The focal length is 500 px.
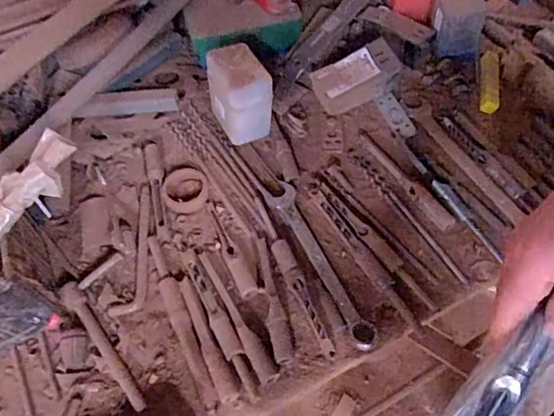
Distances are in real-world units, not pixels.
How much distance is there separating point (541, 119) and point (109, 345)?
0.571 meters

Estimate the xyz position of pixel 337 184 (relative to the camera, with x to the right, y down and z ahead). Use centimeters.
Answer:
(7.2, -2.8, 59.2)

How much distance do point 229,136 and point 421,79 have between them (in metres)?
0.273

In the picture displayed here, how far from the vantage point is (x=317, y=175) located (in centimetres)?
59.7

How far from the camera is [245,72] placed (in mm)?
568

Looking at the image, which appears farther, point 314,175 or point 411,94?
point 411,94

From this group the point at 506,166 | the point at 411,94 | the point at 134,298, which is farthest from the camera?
the point at 411,94

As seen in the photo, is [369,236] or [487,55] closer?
[369,236]

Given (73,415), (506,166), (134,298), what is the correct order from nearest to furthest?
(73,415) < (134,298) < (506,166)

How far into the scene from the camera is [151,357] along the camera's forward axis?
49.8cm

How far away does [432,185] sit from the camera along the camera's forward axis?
57.8 cm

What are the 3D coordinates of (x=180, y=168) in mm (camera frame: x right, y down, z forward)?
(-120, -49, 621)

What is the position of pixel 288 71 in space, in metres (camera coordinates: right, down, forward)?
(0.015, -0.182, 0.664)

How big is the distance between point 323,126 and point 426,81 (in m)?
0.160

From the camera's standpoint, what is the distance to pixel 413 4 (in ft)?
2.288

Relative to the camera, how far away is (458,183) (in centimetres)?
57.9

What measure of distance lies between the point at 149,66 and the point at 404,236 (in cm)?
42.2

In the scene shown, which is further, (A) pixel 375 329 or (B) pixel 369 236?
(B) pixel 369 236

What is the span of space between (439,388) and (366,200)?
0.740 meters

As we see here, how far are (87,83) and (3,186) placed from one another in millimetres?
268

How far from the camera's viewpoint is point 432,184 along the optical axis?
22.75 inches

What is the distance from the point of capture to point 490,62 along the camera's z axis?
26.60 inches

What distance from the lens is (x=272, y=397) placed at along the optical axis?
0.480 m
